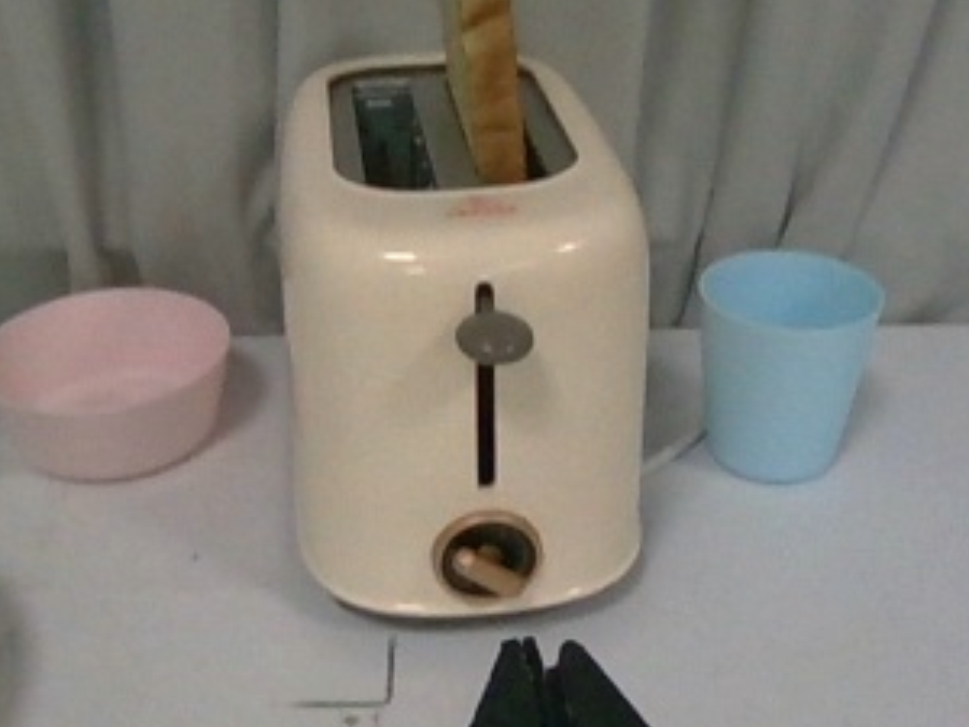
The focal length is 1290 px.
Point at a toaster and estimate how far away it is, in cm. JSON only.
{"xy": [466, 315], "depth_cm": 42.0}
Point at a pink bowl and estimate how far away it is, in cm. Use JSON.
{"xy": [101, 379], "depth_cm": 64.5}
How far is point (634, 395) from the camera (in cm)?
46.5
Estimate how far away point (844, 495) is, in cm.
56.4
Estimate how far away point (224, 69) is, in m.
0.591
